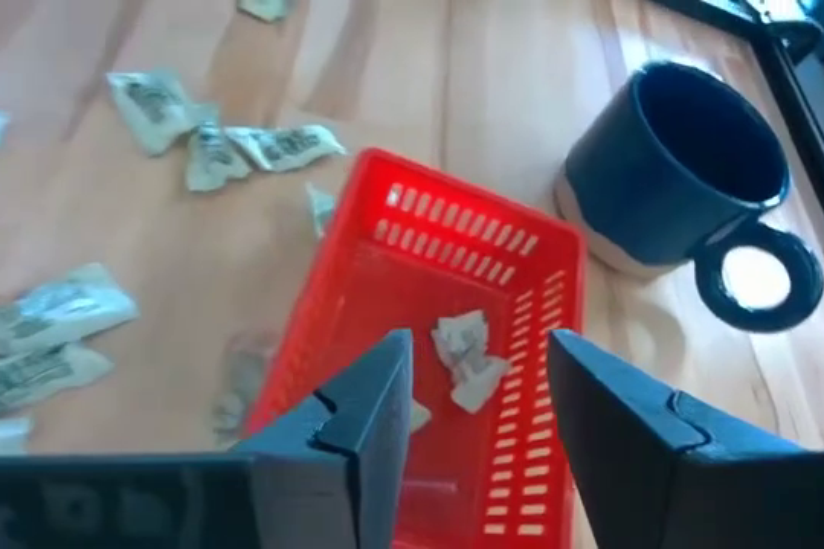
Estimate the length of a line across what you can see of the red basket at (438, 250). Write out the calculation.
Real span ≈ 14.3 cm
Opposite edges: (398, 512), (519, 204)
Span in the image = √((519 - 398)² + (512 - 204)²) = 331 px
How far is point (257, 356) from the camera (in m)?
0.209
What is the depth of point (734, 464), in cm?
5.1
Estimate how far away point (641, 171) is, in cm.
25.6
